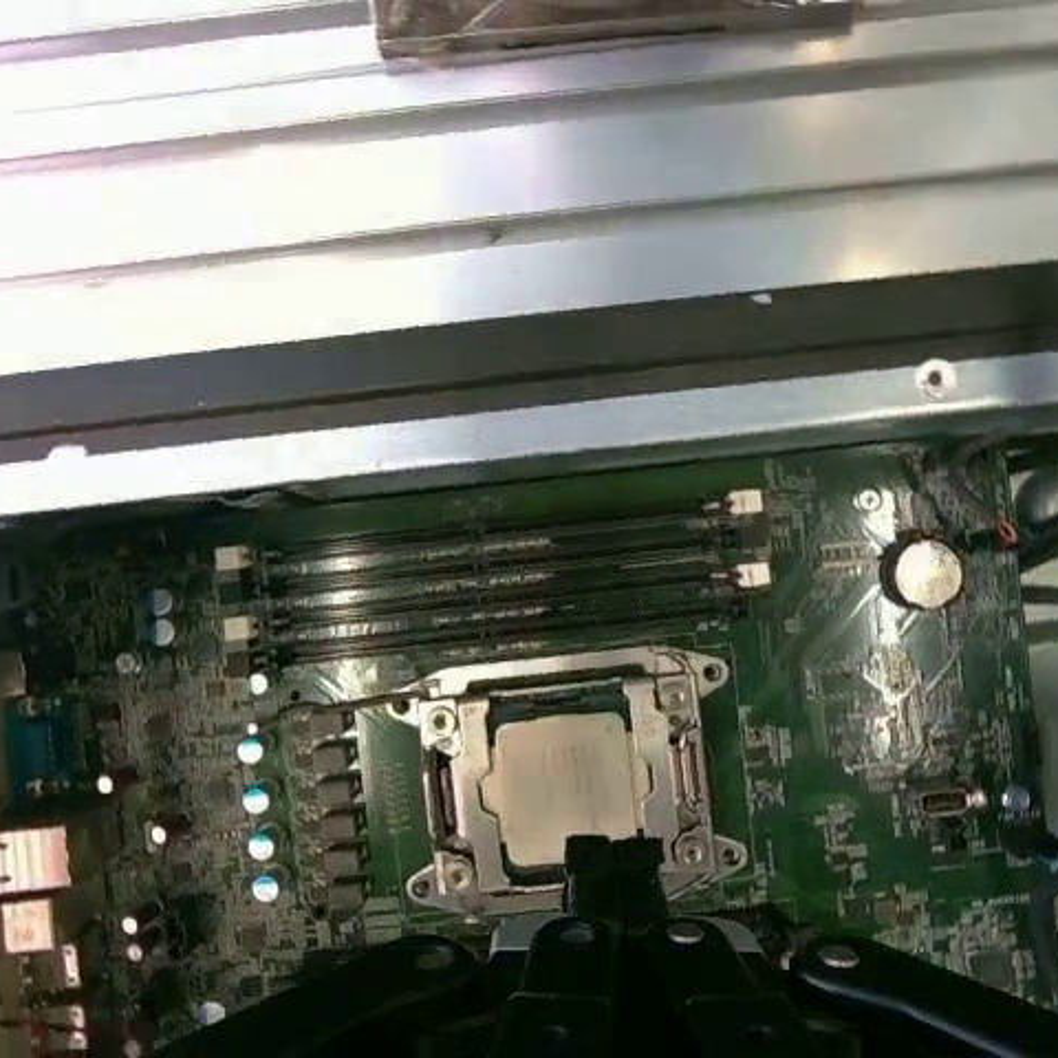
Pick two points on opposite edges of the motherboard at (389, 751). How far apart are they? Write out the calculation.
True span ~ 30.5 cm
Edges: (9, 772), (1032, 718)
Apparent span = sqrt((1032 - 9)**2 + (772 - 718)**2) = 1024 px
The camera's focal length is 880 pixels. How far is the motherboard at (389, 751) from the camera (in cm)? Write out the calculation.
Depth = focal length * true span / apparent span = 880 * 30.5 / 1024 = 26.2 cm
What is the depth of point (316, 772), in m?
0.26
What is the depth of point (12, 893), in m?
0.24
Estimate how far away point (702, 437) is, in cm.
11.5
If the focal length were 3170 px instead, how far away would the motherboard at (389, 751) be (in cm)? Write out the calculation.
Depth = focal length * true span / apparent span = 3170 * 30.5 / 1024 = 94.4 cm
